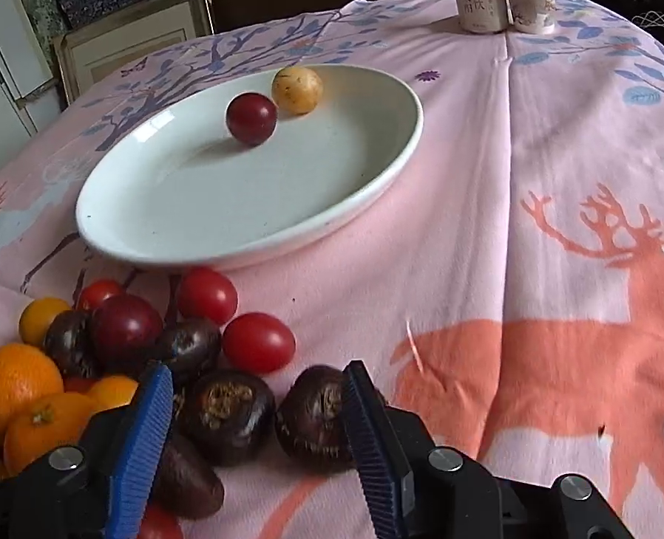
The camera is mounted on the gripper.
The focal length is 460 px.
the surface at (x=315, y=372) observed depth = 17.5 centimeters
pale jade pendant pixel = not in the image
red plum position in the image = (x=251, y=117)
